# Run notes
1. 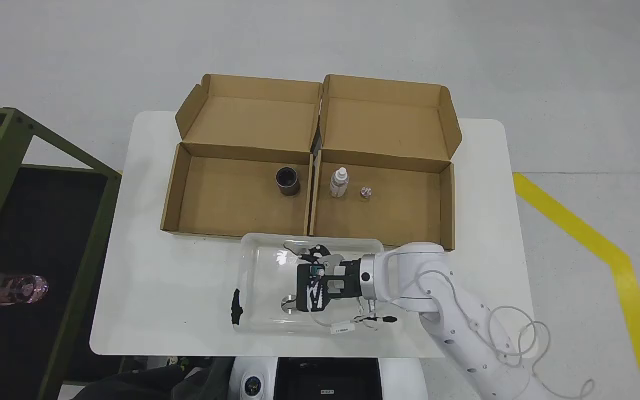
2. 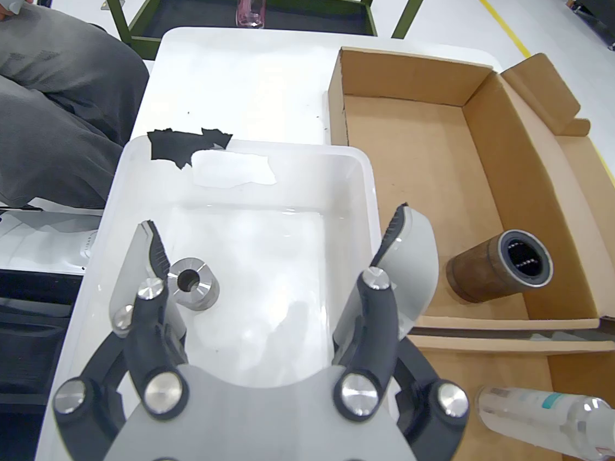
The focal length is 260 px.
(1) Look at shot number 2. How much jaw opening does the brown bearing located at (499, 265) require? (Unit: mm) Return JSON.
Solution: {"estimate_mm": 52}
